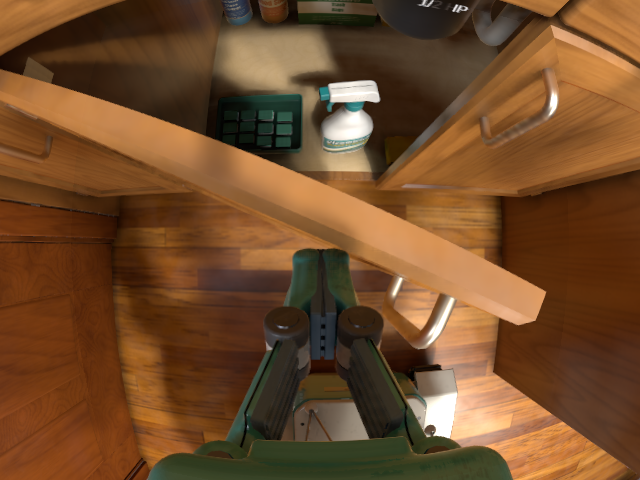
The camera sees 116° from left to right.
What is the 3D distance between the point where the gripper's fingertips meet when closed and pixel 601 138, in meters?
0.400

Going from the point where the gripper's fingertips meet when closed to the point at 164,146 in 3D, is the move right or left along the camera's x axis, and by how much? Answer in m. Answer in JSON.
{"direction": "left", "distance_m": 0.065}

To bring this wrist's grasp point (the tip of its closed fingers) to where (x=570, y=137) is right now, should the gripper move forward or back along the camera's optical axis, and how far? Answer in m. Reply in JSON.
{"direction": "forward", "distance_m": 0.153}

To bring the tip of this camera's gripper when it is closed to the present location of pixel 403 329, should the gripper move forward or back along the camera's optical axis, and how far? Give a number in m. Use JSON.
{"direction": "forward", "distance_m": 0.054}

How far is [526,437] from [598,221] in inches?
34.35

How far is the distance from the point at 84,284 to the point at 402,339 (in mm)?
876

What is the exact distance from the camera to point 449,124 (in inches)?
11.76

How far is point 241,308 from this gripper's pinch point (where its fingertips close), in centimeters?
73.3

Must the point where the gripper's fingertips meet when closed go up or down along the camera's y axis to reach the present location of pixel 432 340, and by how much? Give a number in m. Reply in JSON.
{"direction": "down", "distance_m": 0.033}

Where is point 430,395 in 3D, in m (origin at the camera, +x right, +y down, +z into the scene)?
(0.267, 0.375, 0.669)

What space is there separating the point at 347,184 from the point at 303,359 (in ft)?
2.473

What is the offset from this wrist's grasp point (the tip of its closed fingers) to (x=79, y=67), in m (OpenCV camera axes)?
(-0.267, -0.212, 0.108)

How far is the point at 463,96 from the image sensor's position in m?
0.254

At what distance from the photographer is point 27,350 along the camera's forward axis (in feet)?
1.422

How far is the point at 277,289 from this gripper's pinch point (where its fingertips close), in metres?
0.703

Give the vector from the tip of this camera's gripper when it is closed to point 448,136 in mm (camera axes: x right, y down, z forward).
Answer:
(147, -140, 195)

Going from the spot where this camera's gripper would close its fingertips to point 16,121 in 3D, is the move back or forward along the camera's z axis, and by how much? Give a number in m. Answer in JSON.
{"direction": "forward", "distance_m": 0.066}

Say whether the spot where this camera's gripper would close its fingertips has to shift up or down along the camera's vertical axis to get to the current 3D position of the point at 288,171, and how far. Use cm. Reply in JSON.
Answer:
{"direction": "up", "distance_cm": 4.7}

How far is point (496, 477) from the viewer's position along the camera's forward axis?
3.9 cm

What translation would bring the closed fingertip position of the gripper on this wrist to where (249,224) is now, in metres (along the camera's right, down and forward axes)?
(-0.187, -0.062, 0.687)
